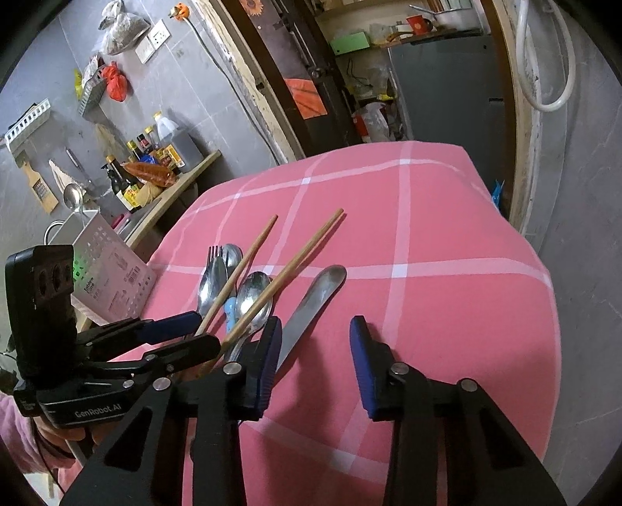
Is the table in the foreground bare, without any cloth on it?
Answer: No, a cloth covers it.
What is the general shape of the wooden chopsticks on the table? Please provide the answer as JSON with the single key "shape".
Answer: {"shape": "long, thin and straight"}
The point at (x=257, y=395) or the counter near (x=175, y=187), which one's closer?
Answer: point at (x=257, y=395)
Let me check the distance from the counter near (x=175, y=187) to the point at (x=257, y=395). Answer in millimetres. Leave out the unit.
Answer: 746
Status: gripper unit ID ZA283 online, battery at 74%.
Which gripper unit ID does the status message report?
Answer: ZA283
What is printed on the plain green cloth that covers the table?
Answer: The cloth is pink with pale stripes, not plain green.
